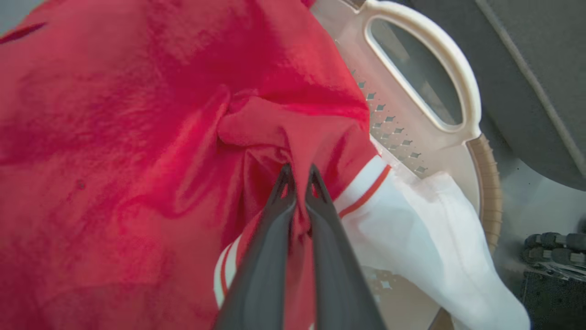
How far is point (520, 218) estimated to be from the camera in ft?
1.21

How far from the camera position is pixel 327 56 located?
13.8 centimetres

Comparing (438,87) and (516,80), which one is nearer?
(516,80)

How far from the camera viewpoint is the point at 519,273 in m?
0.33

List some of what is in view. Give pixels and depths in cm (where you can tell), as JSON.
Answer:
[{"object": "white-trimmed cuff", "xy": [366, 192]}, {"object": "basket handle", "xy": [425, 78], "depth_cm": 36.0}, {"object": "red clothing", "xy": [137, 137]}]

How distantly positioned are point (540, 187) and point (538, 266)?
14.3 centimetres

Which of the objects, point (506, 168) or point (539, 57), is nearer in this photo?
point (539, 57)

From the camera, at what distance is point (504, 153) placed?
351 mm

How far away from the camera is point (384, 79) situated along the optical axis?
0.17 m

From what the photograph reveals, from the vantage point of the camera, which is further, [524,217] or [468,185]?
[524,217]

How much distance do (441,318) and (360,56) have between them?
0.601 ft

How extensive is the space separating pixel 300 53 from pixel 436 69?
0.34 m

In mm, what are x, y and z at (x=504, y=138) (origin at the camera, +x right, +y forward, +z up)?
(319, 329, 28)

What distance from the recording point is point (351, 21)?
157mm

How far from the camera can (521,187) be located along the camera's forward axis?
366 millimetres

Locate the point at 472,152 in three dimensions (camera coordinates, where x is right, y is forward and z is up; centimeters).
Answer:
(12.7, 15.7, 0.3)

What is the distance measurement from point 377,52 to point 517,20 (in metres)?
0.19

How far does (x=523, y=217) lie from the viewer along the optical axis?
37.1 cm
